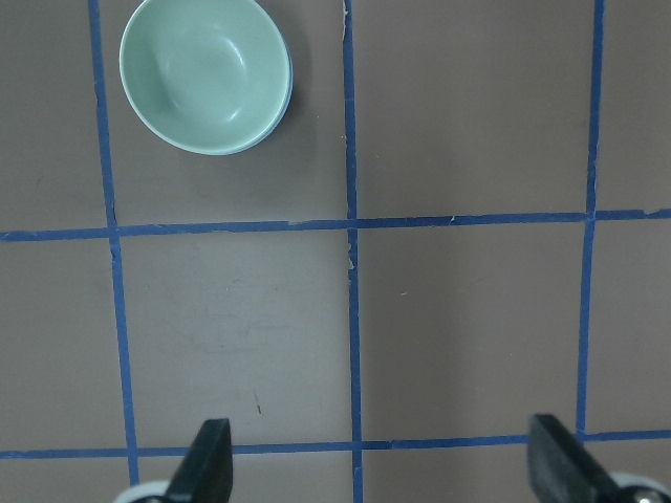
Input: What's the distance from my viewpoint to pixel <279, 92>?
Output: 42.9 cm
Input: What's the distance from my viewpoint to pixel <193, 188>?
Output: 48.8 cm
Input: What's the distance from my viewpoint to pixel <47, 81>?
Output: 47.3 cm
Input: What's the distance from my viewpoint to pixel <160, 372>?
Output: 51.1 cm
